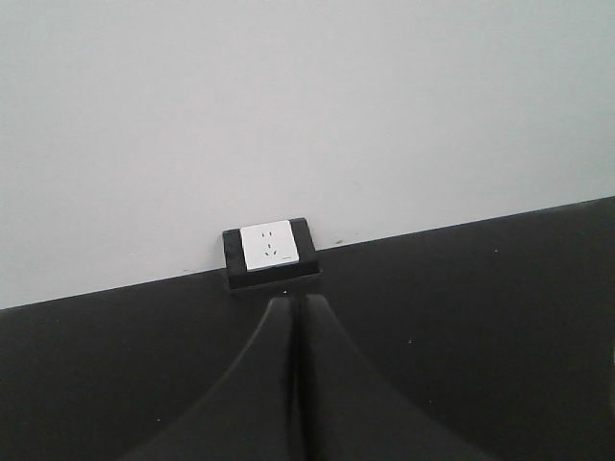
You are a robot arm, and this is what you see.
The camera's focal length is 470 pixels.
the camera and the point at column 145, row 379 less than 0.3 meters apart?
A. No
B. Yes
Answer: A
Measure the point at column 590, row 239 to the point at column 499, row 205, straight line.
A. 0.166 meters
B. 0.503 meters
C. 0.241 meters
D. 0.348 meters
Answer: A
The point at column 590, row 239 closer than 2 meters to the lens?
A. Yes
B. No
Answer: A
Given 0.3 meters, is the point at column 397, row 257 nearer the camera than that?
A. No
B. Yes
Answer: A
